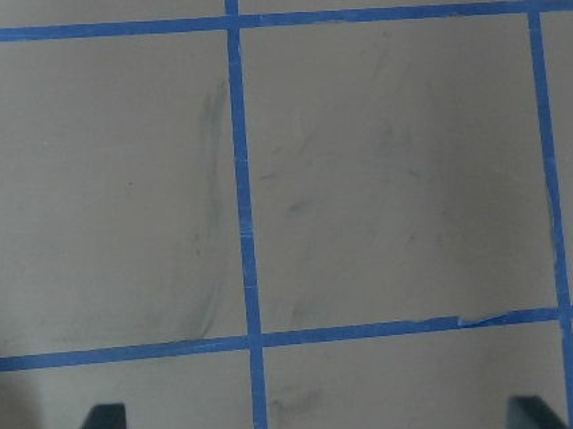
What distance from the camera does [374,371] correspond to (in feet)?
1.541

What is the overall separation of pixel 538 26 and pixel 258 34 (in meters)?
0.220

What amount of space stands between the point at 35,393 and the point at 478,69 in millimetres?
406

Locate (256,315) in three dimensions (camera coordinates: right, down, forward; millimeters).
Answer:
(-22, 74, 461)

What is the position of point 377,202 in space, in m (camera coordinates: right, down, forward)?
(0.068, -0.009, 0.471)

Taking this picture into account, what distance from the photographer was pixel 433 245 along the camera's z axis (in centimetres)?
47.5

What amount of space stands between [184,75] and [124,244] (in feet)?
0.432

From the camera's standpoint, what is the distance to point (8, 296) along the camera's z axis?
0.443m

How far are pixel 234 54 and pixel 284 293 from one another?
0.182 meters

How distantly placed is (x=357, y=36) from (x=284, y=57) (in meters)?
0.058

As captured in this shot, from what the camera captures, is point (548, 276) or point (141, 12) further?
point (548, 276)

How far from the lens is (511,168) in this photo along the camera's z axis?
0.481 metres

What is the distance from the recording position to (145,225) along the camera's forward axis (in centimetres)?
45.3

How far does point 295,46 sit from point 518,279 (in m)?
0.245

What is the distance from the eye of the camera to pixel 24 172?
1.457 feet

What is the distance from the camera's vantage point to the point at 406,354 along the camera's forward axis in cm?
47.2

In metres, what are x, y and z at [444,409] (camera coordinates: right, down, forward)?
(0.117, 0.145, 0.475)

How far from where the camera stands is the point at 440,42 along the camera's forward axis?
0.476 meters

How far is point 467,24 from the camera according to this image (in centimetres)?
47.9

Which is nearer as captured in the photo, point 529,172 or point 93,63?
point 93,63
